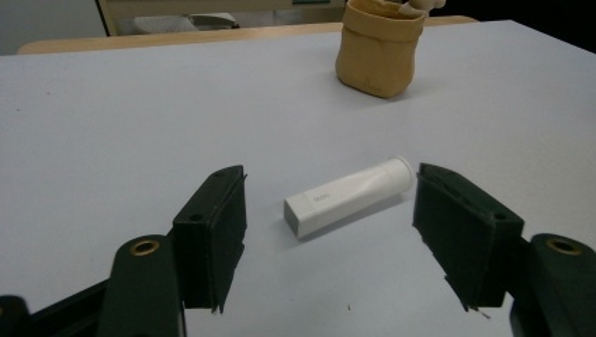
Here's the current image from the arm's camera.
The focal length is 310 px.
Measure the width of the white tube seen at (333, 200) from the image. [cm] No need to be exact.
2cm

